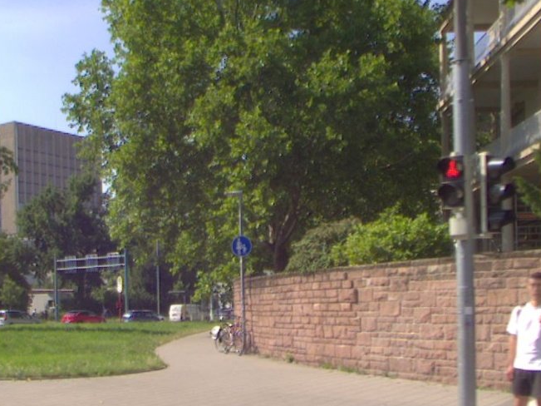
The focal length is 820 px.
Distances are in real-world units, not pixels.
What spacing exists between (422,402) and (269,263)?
31450 millimetres

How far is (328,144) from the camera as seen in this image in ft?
92.9

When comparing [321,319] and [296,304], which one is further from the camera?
[296,304]

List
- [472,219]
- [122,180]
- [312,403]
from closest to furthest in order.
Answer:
1. [472,219]
2. [312,403]
3. [122,180]

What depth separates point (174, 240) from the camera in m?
38.3

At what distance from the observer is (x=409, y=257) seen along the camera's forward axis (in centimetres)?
1772

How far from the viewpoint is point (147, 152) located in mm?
31569

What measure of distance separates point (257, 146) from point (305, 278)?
8141 mm

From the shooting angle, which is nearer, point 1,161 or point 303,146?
point 303,146

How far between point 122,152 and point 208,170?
3.54 m

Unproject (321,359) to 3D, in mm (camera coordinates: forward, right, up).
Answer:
(18997, 1167, -3520)

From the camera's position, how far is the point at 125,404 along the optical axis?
12.8 m

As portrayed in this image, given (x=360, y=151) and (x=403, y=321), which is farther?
(x=360, y=151)

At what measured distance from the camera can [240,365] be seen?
2012cm

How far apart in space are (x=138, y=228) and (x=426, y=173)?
2201 cm

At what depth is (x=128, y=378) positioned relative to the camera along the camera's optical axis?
16780 mm

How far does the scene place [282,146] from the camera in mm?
27488

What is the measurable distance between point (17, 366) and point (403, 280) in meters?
9.42

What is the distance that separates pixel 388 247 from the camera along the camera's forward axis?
17.9 metres

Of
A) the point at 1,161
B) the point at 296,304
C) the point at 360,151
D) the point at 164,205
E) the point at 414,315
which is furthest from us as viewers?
the point at 1,161

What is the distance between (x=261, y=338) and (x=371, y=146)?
1048 cm

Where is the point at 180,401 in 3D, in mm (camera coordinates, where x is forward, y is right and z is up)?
(13099, -1484, -3127)

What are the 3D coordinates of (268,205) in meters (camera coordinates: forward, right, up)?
(27.05, -0.15, -0.12)
